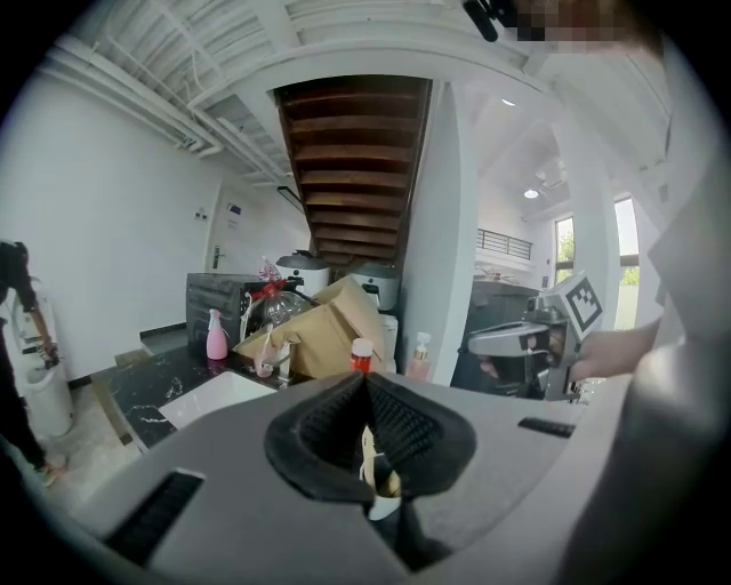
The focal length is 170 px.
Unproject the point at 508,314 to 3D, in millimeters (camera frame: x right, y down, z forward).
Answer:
(765, 134, 752)

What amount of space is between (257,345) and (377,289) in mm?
1111

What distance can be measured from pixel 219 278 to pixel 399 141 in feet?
5.93

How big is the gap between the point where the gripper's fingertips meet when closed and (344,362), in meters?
0.51

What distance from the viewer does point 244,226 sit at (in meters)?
2.56

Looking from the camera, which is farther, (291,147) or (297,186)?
(297,186)

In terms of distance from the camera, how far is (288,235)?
3.90 m

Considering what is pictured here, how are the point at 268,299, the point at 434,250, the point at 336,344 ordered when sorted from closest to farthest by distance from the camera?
the point at 336,344 < the point at 268,299 < the point at 434,250

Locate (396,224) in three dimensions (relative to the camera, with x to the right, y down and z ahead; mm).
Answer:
(418, -837, 2112)

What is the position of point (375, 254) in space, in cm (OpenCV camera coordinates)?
(16.8, -54.9, 262.5)

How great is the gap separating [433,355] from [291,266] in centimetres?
135.6

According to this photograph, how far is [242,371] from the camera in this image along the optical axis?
0.53 meters

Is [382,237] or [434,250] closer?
[434,250]

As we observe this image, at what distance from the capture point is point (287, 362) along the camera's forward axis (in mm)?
543

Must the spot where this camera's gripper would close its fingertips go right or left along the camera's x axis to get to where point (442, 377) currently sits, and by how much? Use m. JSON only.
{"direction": "right", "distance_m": 0.378}

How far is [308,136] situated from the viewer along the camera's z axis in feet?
4.30

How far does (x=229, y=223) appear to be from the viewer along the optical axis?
2.19m

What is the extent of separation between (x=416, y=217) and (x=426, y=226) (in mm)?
730

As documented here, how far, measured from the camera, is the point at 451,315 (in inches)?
29.06

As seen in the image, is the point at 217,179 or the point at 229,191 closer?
the point at 217,179

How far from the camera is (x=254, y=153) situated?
5.414 ft

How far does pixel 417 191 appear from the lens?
2.12 meters

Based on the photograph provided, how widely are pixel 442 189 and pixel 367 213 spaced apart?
4.198 ft

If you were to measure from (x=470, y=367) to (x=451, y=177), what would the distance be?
1078 mm

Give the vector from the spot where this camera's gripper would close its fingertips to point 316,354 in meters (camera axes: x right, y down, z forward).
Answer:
(-0.177, 0.179, 0.471)

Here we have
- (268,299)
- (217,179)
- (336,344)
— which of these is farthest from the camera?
(217,179)

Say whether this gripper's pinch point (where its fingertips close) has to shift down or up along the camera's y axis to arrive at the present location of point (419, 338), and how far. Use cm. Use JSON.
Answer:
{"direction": "down", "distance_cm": 8.7}
